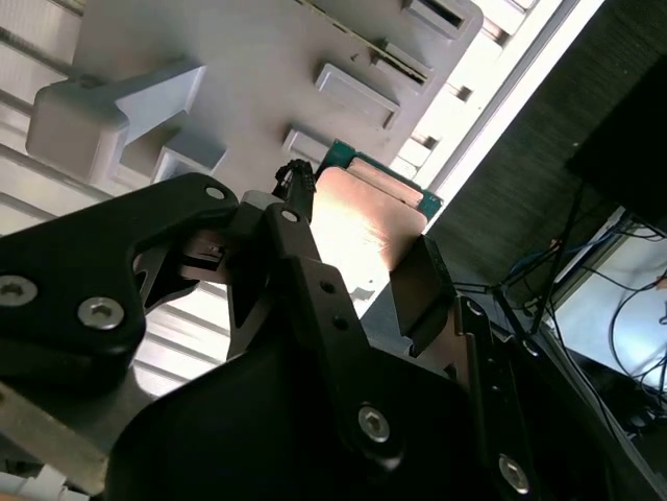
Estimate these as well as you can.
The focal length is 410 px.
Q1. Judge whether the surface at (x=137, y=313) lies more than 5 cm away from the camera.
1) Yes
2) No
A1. 1

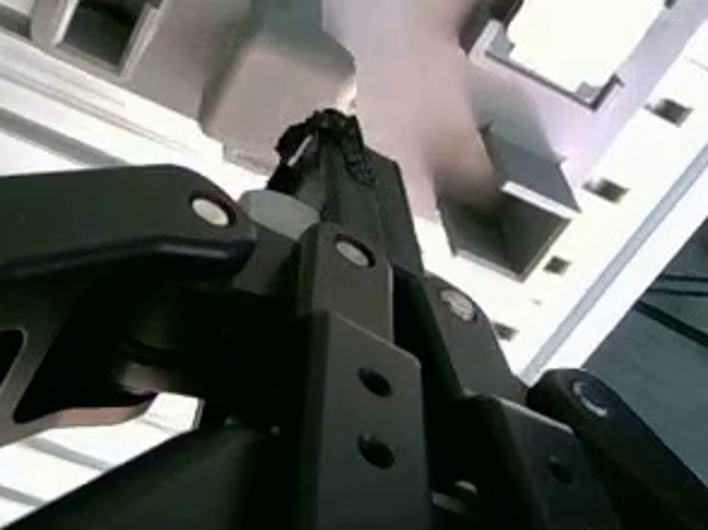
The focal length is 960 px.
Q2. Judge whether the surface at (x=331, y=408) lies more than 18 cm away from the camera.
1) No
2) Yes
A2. 1

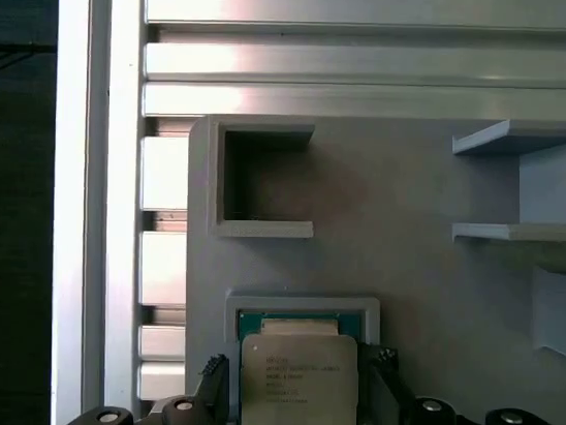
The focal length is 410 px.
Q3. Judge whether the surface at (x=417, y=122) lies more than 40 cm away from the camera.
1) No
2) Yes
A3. 1

